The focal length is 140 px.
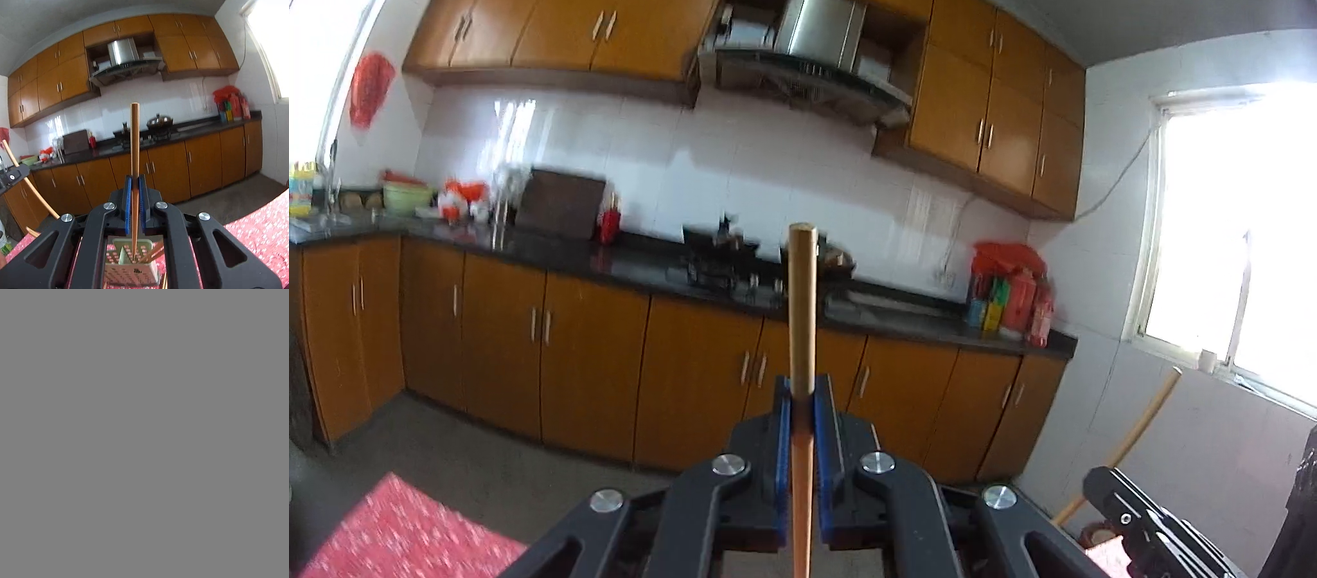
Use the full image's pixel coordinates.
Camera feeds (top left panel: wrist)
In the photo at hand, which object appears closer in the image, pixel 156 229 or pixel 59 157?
pixel 156 229

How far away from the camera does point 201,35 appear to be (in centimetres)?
131.2

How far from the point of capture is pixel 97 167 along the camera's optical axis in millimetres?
1323

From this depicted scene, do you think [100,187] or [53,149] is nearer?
[100,187]

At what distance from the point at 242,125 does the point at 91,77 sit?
1.815 metres

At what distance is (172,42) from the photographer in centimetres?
133.2

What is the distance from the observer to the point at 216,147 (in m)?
1.323

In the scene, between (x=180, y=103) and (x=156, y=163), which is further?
(x=180, y=103)

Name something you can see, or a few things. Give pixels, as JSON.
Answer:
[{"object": "red floral tablecloth", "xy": [269, 233]}]

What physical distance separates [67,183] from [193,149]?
142.4 cm

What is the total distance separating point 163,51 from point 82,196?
76.62 inches

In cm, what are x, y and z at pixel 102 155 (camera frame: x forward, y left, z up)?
(131.3, 41.3, -10.7)

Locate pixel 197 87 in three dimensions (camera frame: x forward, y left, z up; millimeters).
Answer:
(1779, -781, 826)

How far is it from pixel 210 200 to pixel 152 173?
752 millimetres

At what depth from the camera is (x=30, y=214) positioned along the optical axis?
1063mm

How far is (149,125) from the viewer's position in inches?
59.82

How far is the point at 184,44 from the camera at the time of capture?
4.387ft

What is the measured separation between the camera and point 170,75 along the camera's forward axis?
154.7 cm
